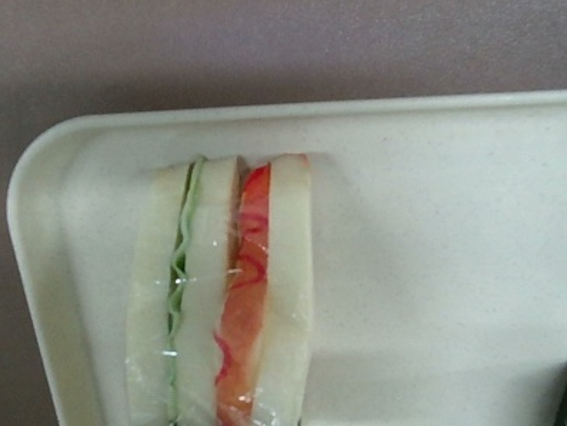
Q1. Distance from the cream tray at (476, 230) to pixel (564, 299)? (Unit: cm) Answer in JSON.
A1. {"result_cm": 3.8}

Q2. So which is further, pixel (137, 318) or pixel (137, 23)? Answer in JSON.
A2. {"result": "pixel (137, 23)"}

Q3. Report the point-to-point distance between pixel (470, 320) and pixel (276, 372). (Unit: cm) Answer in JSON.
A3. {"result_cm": 8.0}

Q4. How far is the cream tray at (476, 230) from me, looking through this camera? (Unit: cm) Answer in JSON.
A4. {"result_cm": 17.3}

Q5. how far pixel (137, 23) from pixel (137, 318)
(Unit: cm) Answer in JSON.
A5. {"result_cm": 8.7}

